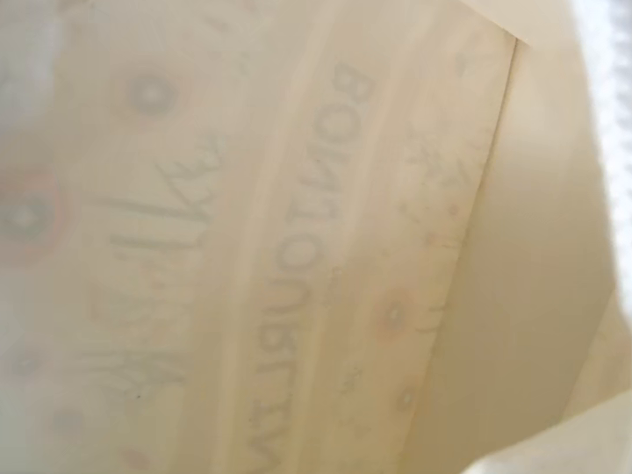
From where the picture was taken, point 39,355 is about 231 millimeters away.
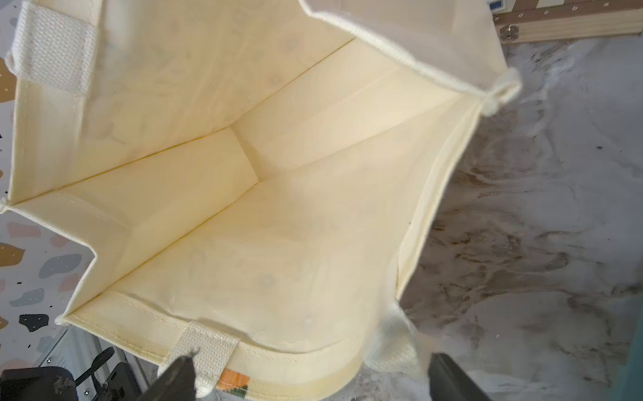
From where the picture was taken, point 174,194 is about 296 millimeters away.
